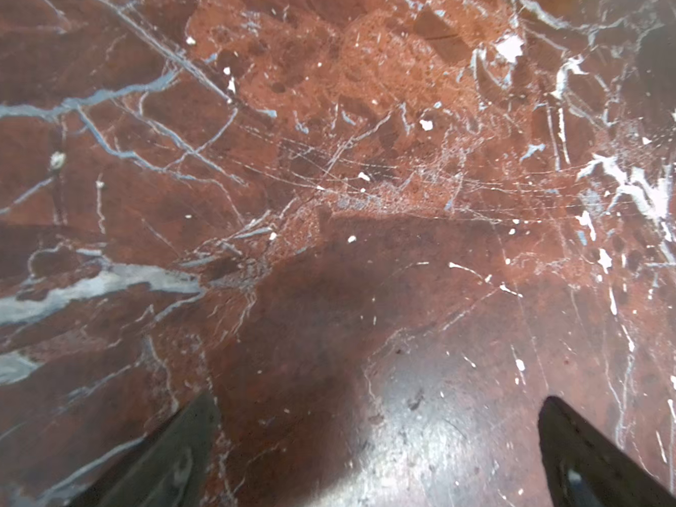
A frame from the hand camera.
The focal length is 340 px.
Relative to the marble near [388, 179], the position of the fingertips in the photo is lower.
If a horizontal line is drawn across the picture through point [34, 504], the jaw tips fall above it.
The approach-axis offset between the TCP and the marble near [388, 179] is 0.079 metres.
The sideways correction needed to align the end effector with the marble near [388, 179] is 0.006 metres to the right.
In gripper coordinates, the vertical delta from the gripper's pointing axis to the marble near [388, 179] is 0.037 metres up.
